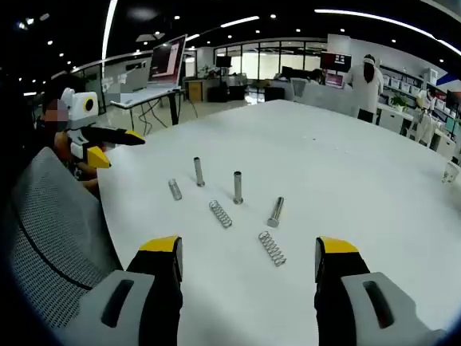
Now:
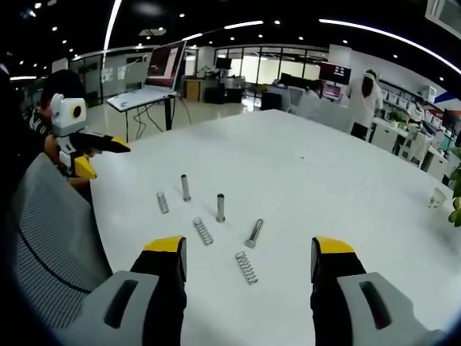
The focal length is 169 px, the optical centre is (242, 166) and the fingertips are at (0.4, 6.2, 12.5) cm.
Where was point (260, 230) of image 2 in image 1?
[282, 208]
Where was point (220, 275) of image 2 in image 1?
[242, 258]
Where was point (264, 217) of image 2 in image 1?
[284, 195]
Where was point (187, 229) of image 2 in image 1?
[202, 213]
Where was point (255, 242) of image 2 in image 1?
[278, 221]
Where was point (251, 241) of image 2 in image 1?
[274, 220]
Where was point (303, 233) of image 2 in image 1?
[323, 213]
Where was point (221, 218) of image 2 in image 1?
[239, 200]
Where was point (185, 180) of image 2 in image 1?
[198, 163]
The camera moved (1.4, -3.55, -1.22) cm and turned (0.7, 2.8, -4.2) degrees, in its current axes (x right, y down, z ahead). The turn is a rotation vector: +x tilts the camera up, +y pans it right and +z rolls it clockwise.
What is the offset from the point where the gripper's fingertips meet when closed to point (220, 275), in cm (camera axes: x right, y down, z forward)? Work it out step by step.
Same point in image 1: (242, 258)
Lens distortion: too large to triangulate
Estimated depth ≈ 20.4 cm
Right of the camera ≈ -3.2 cm
Down from the camera ≈ 15.7 cm
From the fingertips = (right, down, depth) − fingertips = (-3.2, 15.7, 20.4) − (0.4, 6.2, 12.5) = (-3.6, 9.5, 7.9) cm
Between the fingers? no
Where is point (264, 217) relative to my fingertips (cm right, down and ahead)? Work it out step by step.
Same point in image 1: (284, 195)
Lens distortion: small
With the camera's turn undone = (284, 195) rotated by (-0.7, -2.8, 4.2) degrees = (273, 199)
Shift in y = 199 − 217 = -18 px
Pixels from centre = 199 − 166 = 33 px
Depth = (focal length × move down − pixels from centre × move ahead) / shift = (169 × (-3.55) − 33 × (-1.22)) / (-18) = (-599.95 − (-40.26)) / (-18) = -559.69 / (-18) = 31.1 cm
Right of the camera ≈ 4.1 cm
Down from the camera ≈ 9.8 cm
From the fingertips = (right, down, depth) − fingertips = (4.1, 9.8, 31.1) − (0.4, 6.2, 12.5) = (3.7, 3.6, 18.6) cm
Between the fingers? no
